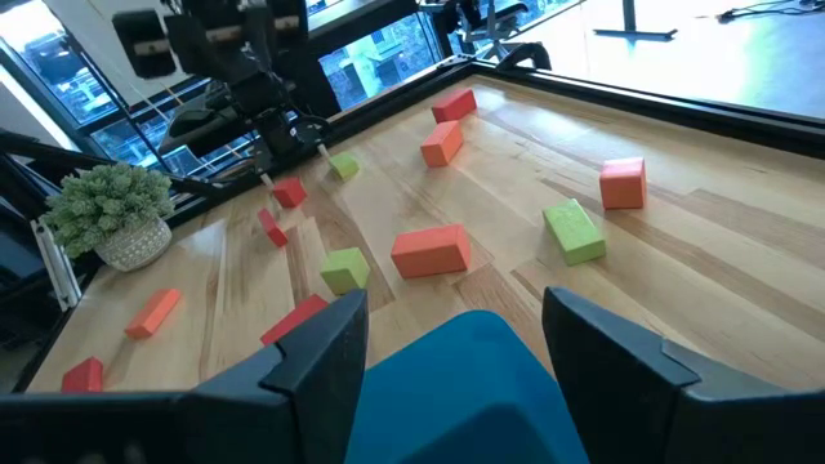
Scanning this photo from bottom to top, which do you reach first, the orange bar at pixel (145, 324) or the red bar block at pixel (431, 250)?
Answer: The orange bar.
After rotating the image 180 degrees, does the orange bar appear to the left of the red bar block at pixel (431, 250)?
Answer: No.
A vertical line sweeps across the photo from left to right. Which does it reach last, the red bar block at pixel (431, 250) or the yellow-green half-round block at pixel (571, 226)?
Answer: The yellow-green half-round block.
If objects are stored in an array ordered by image column, with index 0 at the left, which gets the last index: the orange bar or the yellow-green half-round block at pixel (571, 226)?
Answer: The yellow-green half-round block.
